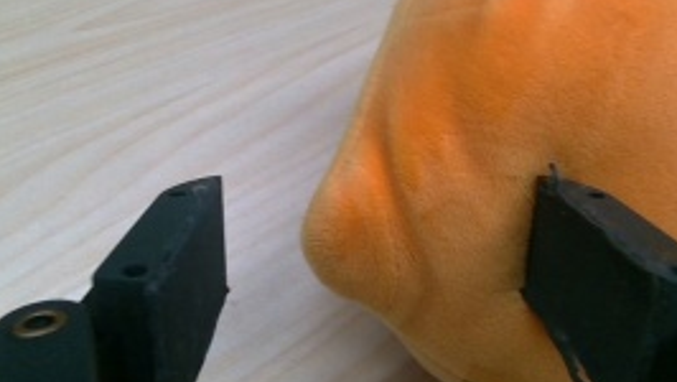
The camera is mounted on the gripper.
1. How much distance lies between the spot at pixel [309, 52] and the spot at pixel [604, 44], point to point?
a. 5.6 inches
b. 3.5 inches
a
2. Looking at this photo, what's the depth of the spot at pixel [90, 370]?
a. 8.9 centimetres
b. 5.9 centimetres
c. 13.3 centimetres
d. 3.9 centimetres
b
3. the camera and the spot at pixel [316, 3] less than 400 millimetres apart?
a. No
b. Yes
b
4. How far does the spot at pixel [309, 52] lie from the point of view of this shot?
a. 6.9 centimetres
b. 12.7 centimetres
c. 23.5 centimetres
c
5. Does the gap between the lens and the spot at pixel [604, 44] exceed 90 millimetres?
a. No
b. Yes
b
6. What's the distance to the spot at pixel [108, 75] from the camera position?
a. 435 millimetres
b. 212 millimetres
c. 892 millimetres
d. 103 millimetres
b
